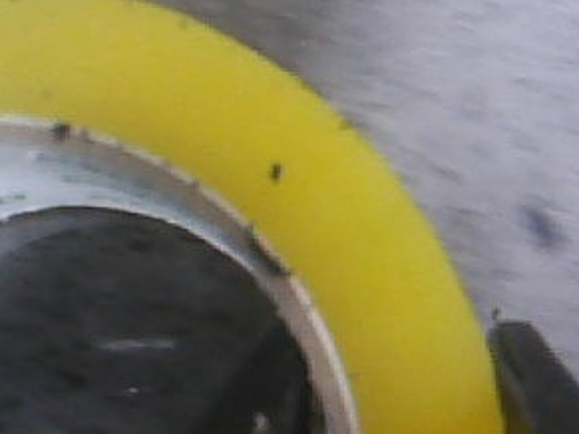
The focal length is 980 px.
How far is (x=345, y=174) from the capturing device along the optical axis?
0.102 meters

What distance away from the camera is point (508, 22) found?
162 mm

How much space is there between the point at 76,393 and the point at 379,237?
0.072m

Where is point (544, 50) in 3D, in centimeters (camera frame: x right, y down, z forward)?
(4.3, -2.8, 16.2)

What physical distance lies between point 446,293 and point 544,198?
6.6 centimetres

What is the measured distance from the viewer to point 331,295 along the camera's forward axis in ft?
0.326

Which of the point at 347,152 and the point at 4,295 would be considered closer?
the point at 347,152

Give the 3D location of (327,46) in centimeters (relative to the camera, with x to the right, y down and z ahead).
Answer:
(0.6, -2.8, 16.0)

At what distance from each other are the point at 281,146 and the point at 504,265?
6.9 cm

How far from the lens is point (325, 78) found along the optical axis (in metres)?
0.160

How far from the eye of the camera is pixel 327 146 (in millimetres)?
102

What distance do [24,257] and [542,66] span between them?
0.088 m

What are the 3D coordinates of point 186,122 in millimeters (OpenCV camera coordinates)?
(-10, -10, 101)

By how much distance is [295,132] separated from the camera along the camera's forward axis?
4.02 inches

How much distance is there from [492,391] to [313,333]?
1.9cm

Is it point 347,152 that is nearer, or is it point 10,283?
point 347,152

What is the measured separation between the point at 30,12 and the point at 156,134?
0.058 ft

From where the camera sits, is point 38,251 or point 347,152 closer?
point 347,152

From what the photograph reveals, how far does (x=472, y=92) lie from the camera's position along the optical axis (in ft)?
0.527

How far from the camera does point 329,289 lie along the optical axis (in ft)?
0.326

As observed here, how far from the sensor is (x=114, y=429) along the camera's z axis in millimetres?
154
